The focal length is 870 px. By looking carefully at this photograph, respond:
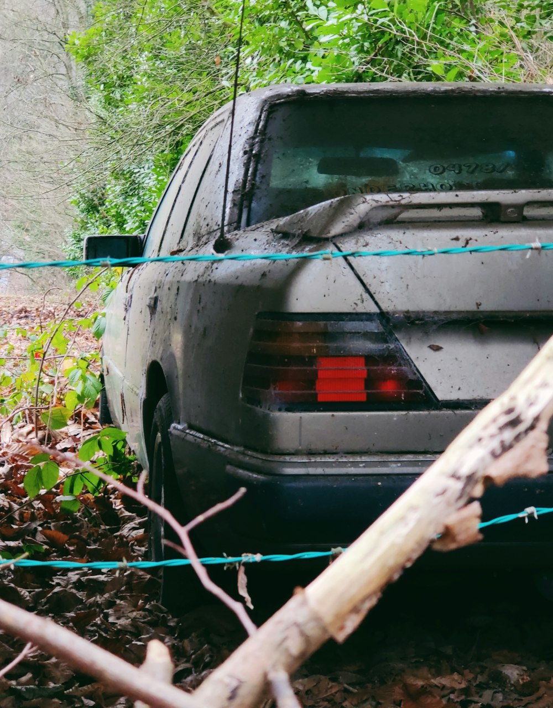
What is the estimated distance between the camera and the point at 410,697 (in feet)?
8.83

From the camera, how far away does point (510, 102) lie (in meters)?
3.31

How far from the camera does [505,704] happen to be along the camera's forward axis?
264 cm

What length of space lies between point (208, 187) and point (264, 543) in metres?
1.54

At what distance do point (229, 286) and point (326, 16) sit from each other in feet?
17.8

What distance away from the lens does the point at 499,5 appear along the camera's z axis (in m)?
7.17

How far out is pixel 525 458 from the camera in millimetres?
1021

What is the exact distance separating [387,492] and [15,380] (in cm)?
529

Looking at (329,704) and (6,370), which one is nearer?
(329,704)

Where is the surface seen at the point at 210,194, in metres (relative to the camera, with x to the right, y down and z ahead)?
(-0.25, -0.60, 3.25)

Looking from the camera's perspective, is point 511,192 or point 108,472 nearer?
point 511,192

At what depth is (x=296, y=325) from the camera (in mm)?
2291

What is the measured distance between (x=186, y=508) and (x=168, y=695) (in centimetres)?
214

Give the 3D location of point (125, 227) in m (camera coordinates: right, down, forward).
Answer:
(-2.68, -2.26, 15.41)

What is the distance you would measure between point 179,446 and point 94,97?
15494 mm

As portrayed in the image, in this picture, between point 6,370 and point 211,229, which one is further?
point 6,370

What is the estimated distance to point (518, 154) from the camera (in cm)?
321

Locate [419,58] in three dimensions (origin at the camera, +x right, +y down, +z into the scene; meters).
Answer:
(1.22, -2.52, 7.38)

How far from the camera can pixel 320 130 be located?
3.11 metres

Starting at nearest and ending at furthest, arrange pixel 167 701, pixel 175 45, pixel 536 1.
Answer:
pixel 167 701, pixel 536 1, pixel 175 45

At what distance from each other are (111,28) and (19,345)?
5311 millimetres

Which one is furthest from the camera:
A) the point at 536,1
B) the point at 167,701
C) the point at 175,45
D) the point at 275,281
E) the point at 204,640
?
the point at 175,45

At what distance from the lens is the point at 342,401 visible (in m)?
2.30
